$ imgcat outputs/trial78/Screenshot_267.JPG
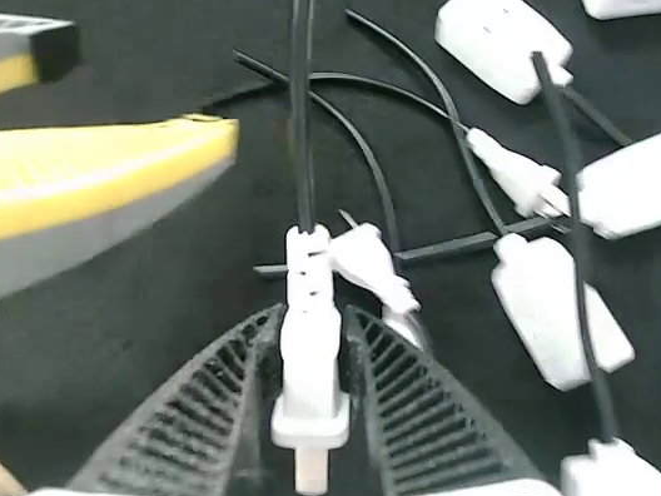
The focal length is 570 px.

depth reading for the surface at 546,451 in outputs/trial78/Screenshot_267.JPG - 21 centimetres
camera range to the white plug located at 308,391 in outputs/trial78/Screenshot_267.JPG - 12 centimetres
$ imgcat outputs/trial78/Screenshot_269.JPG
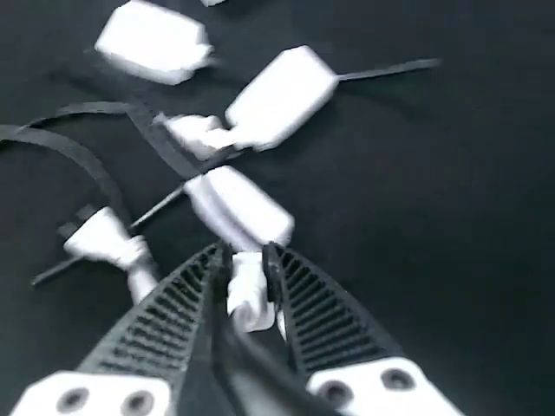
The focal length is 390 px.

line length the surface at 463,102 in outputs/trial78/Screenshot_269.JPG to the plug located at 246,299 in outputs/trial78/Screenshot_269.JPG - 18 centimetres
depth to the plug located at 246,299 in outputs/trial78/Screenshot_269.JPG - 12 centimetres
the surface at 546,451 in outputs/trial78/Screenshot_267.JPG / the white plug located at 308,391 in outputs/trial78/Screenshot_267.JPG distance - 14 centimetres
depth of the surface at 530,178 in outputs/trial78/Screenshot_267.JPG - 22 centimetres
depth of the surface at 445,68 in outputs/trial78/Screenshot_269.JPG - 22 centimetres
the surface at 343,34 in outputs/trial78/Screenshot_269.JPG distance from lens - 23 centimetres
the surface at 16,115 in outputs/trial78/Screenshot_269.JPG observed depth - 24 centimetres
